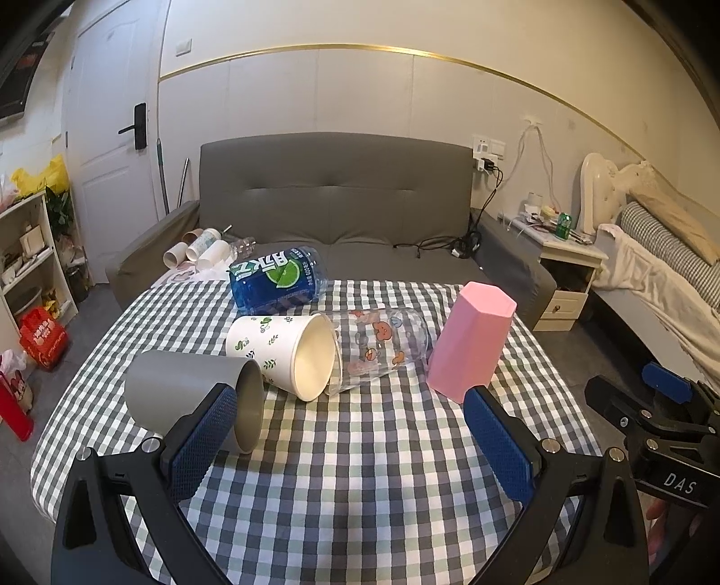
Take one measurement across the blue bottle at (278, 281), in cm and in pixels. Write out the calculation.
Physical size ≈ 6.8 cm
Edges: (271, 254), (285, 308)
Size in pixels = √((285 - 271)² + (308 - 254)²) = 56 px
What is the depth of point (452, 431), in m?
0.207
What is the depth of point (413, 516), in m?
0.147
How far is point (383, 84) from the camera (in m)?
0.868
